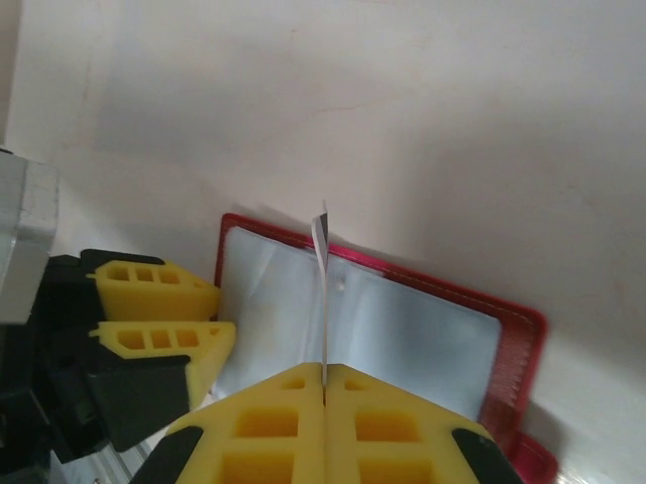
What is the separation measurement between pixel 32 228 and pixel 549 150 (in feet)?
0.526

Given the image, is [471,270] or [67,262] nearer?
[471,270]

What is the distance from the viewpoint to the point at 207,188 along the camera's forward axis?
0.764 feet

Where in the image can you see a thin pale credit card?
[323,287]

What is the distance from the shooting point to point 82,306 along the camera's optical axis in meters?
0.177

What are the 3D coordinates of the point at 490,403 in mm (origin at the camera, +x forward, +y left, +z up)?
(134, -58, -55)

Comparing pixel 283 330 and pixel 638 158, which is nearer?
pixel 638 158

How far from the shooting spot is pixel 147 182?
0.273 m

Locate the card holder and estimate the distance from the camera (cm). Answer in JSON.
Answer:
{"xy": [510, 332], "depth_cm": 13.1}

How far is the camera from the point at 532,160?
0.129m

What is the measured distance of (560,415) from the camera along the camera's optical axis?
12.4 cm

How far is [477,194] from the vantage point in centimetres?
13.9

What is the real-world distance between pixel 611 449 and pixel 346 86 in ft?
0.524

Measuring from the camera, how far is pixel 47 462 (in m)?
0.149

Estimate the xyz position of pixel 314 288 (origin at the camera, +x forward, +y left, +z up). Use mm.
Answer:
(176, 3, -21)

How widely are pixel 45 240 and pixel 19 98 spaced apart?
1.443 feet

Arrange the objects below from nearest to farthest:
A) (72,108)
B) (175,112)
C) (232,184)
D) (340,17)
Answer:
(340,17) < (232,184) < (175,112) < (72,108)

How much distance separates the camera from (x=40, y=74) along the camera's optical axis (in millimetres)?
399
